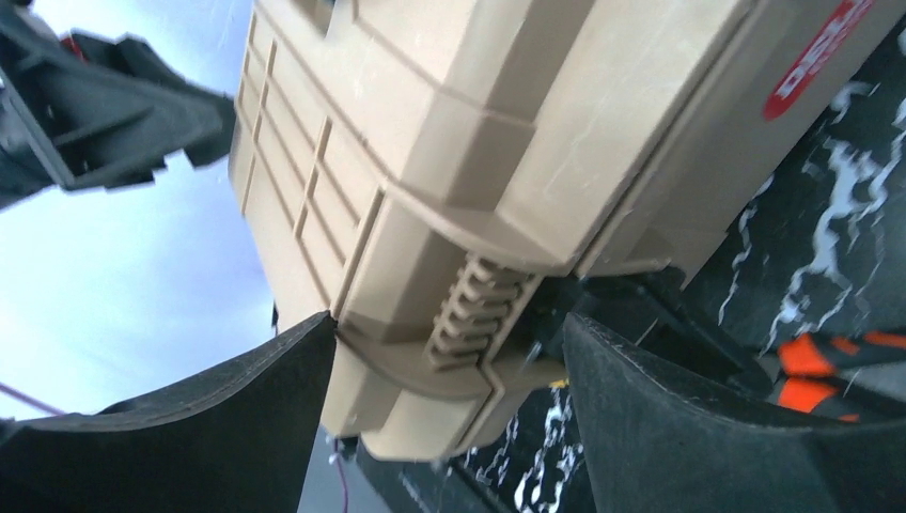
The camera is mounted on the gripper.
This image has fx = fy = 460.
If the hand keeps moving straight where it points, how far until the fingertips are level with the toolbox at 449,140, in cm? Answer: 2.0 cm
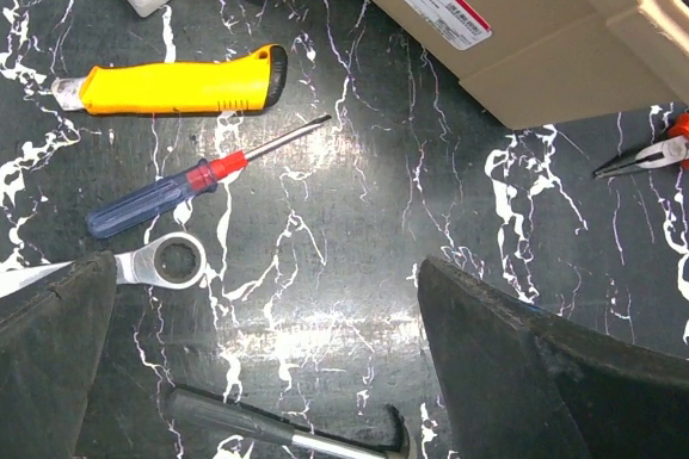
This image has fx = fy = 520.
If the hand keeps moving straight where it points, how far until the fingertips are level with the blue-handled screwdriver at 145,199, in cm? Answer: 11.8 cm
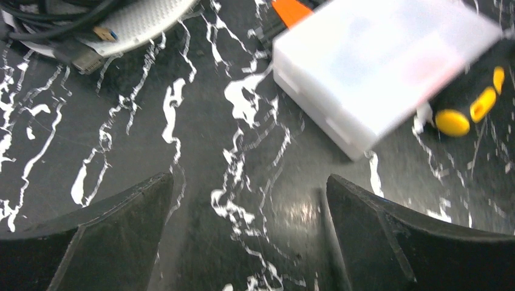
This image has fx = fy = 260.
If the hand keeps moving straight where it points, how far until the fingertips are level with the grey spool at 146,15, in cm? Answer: 14.7 cm
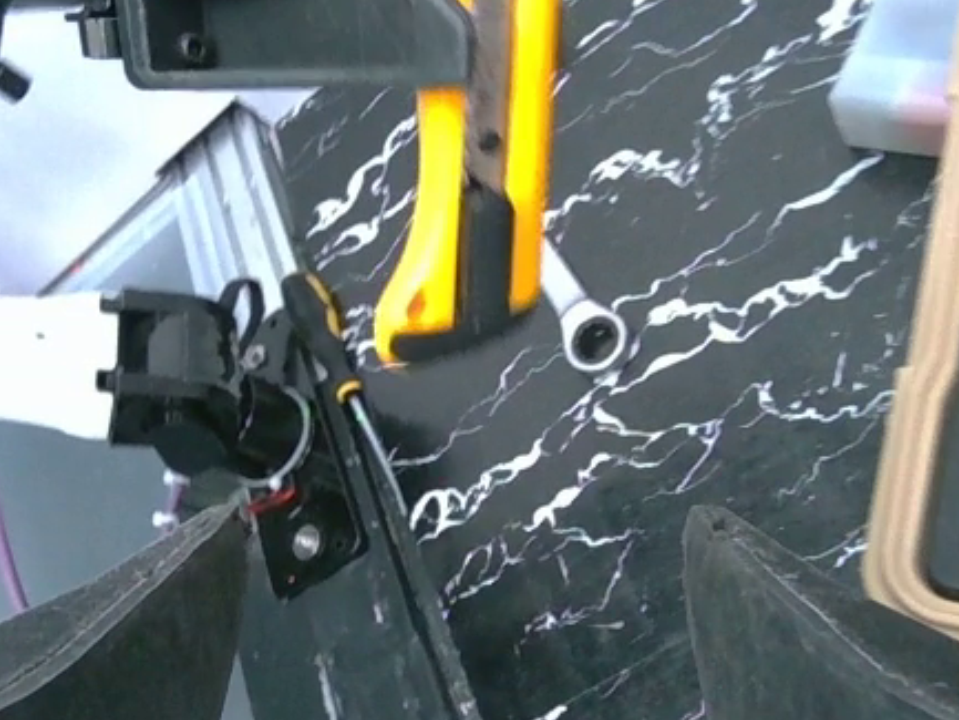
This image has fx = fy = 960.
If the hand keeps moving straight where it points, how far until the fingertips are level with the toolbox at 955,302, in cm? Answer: 10.3 cm
